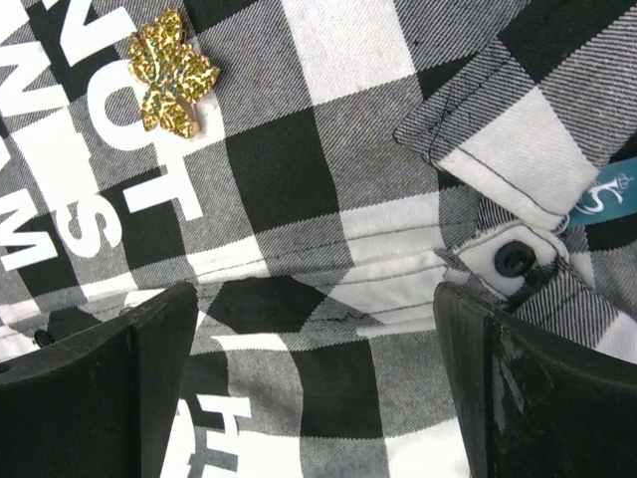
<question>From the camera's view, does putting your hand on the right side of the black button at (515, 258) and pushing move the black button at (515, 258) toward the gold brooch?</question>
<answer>yes</answer>
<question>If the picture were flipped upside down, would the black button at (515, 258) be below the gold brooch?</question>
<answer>no</answer>
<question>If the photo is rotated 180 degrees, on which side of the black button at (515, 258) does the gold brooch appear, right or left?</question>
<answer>right</answer>
